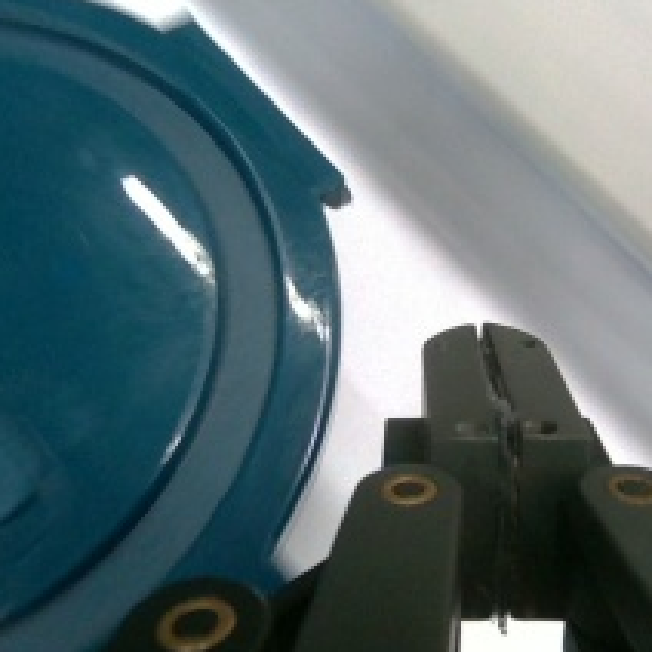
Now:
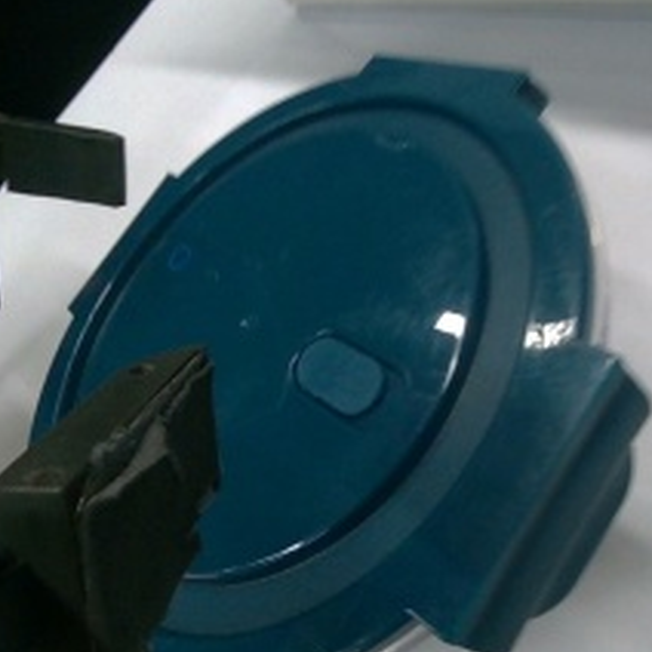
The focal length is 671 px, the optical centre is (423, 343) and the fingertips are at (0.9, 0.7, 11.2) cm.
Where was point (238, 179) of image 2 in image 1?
out of view
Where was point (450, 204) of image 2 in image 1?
[193, 302]
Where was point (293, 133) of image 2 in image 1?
[32, 41]
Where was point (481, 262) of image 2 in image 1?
[203, 392]
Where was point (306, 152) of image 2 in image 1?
[28, 81]
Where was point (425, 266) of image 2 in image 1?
[136, 369]
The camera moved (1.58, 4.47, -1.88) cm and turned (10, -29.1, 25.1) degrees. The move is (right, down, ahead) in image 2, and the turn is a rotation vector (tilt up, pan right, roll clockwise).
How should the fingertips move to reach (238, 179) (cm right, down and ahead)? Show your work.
Same point in image 1: out of view, so can't triangulate
Depth by eye ≈ 17.3 cm
Right of the camera = (x - centre x) * depth / focal length = (238 - 423) * 17.3 / 671 = -4.8 cm
Down from the camera = (y - centre y) * depth / focal length = (179 - 343) * 17.3 / 671 = -4.2 cm
Offset = (right, down, depth) - fingertips = (-4.8, -4.2, 17.3) - (0.9, 0.7, 11.2) = (-5.7, -4.9, 6.1) cm
Would closing now pinch that exact spot? no
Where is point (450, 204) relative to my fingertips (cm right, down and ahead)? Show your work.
Same point in image 1: (193, 302)
Lens distortion: small
Corrected for the turn = (193, 302) rotated by (-10, 29.1, -25.1) degrees = (563, 443)
Disparity in y = 443 - 204 = 239 px
Pixels from centre = 443 - 343 = 100 px
Depth = (focal length * move down - pixels from centre * move ahead) / disparity = (671 * 4.47 - 100 * (-1.88)) / 239 = (2999.37 - (-188)) / 239 = 3187.37 / 239 = 13.3 cm
Right of the camera = (x - centre x) * depth / focal length = (450 - 423) * 13.3 / 671 = 0.5 cm
Down from the camera = (y - centre y) * depth / focal length = (204 - 343) * 13.3 / 671 = -2.8 cm
Offset = (right, down, depth) - fingertips = (0.5, -2.8, 13.3) - (0.9, 0.7, 11.2) = (-0.4, -3.5, 2.1) cm
Would closing now pinch that exact spot? no
